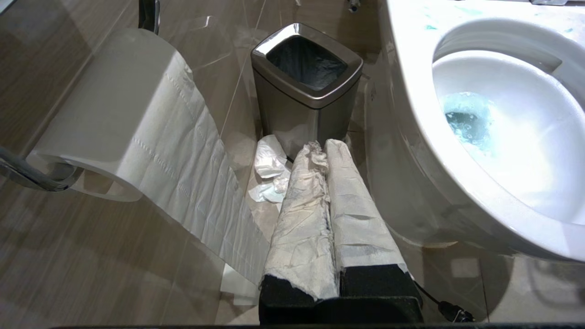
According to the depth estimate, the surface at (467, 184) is 14.6 inches from the camera.
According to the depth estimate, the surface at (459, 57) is 23.0 inches from the camera.
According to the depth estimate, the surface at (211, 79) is 20.5 inches from the camera.
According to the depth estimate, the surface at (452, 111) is 25.9 inches from the camera.
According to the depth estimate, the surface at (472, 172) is 14.9 inches from the camera.
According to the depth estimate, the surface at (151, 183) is 7.0 inches from the camera.
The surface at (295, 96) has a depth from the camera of 24.9 inches.
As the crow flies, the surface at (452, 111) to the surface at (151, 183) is 26.2 inches.
